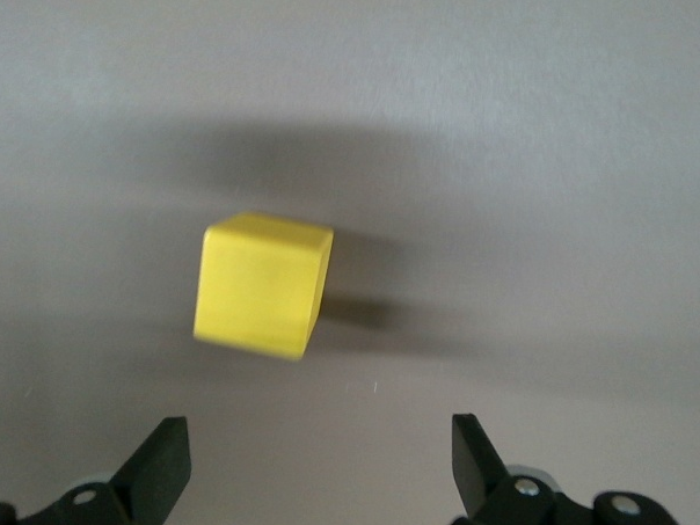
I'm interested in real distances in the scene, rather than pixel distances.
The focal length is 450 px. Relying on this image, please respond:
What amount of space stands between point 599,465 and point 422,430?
0.103 metres

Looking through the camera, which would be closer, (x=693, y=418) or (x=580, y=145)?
(x=580, y=145)

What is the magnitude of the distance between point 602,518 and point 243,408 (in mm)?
205

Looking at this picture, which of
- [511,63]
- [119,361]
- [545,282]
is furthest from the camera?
[119,361]

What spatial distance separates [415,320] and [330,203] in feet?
0.250

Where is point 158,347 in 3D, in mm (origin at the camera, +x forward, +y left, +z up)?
(254, 109, -48)

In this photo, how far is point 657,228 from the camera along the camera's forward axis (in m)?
0.217

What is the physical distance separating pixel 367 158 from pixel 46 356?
219mm

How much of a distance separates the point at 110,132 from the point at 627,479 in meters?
0.339

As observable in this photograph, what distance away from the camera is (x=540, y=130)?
0.687ft

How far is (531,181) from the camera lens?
0.216 m

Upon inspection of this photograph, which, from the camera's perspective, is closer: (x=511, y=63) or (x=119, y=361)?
(x=511, y=63)

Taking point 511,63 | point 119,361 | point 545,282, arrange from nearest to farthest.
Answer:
point 511,63
point 545,282
point 119,361

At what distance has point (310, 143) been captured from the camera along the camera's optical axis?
219 mm

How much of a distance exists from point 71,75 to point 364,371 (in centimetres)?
21.3

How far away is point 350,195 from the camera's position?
0.735ft

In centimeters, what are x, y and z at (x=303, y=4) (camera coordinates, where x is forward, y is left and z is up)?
(20.3, 2.1, 11.8)

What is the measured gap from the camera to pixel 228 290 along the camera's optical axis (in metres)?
0.197

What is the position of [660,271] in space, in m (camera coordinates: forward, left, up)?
(0.222, -0.155, -0.005)

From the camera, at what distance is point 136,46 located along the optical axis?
0.213 m

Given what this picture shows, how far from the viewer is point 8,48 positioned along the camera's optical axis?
0.715 feet

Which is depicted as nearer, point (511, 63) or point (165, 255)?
point (511, 63)

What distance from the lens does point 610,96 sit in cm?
20.3
